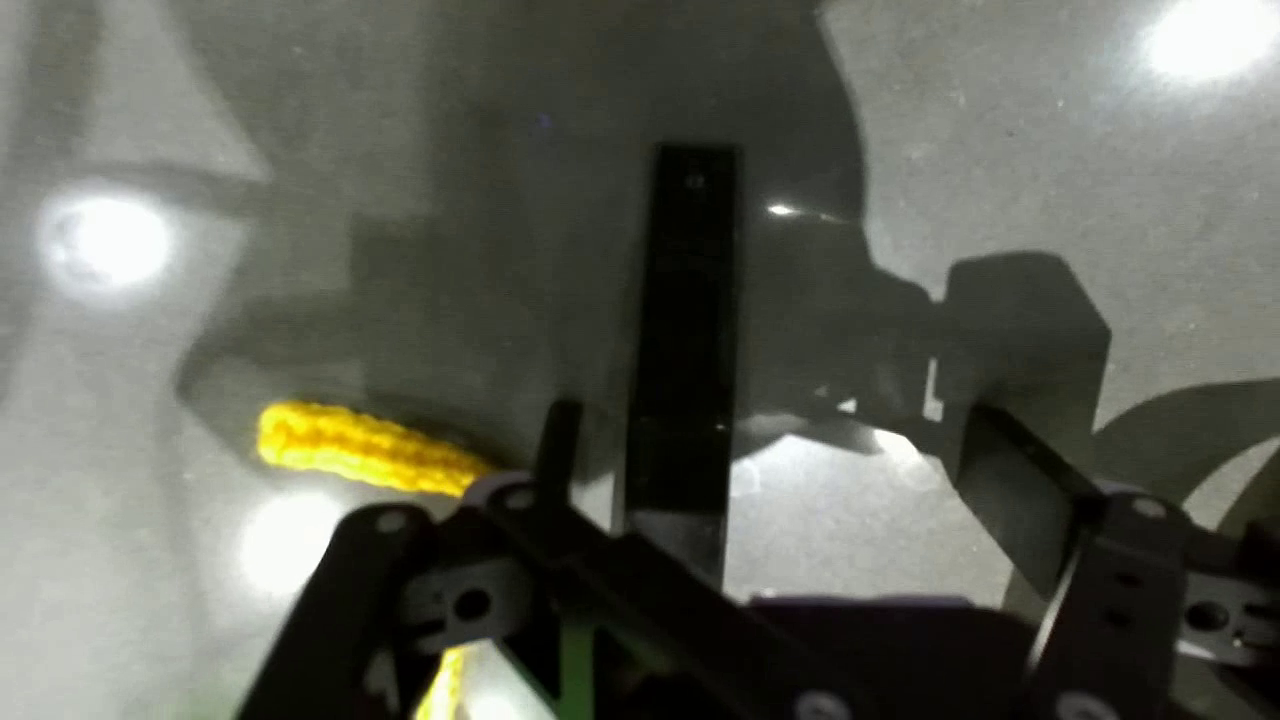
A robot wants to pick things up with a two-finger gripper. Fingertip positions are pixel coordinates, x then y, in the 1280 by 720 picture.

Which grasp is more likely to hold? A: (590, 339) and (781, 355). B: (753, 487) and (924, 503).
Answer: A

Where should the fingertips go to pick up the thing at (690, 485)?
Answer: [[573, 355], [790, 360]]

